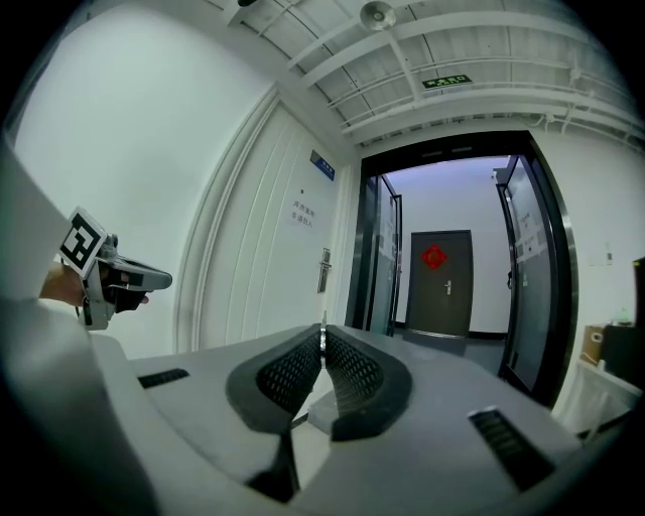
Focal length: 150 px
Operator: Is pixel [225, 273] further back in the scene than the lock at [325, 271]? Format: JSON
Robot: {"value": false}
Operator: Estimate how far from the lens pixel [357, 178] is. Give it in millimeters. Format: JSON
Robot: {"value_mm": 1517}
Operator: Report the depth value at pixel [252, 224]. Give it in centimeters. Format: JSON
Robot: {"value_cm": 70.0}
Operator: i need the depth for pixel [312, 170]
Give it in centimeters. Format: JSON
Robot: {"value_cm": 103.7}
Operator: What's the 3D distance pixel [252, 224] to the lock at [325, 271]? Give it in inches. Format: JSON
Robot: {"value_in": 24.0}
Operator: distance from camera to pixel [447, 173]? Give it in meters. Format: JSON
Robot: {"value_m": 3.022}
